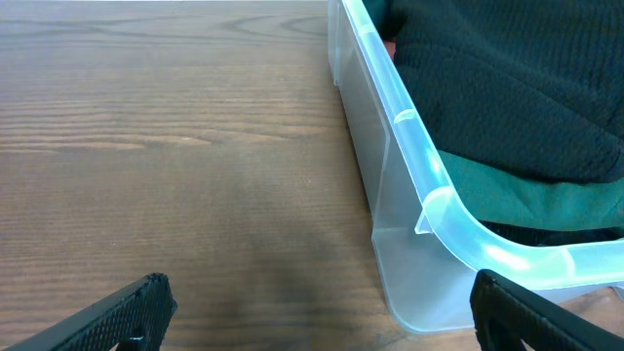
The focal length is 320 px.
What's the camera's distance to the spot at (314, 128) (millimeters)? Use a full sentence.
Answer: The spot at (314, 128) has a depth from the camera of 331 mm.
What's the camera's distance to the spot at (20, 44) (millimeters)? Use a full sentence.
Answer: The spot at (20, 44) has a depth from the camera of 407 mm.
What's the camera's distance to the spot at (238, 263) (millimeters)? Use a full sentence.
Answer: The spot at (238, 263) has a depth from the camera of 231 mm.
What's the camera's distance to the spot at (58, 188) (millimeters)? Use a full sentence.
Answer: The spot at (58, 188) has a depth from the camera of 264 mm.
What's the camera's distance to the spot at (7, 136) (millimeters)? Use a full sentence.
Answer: The spot at (7, 136) has a depth from the camera of 301 mm.
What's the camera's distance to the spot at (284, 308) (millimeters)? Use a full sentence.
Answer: The spot at (284, 308) has a depth from the camera of 212 mm.
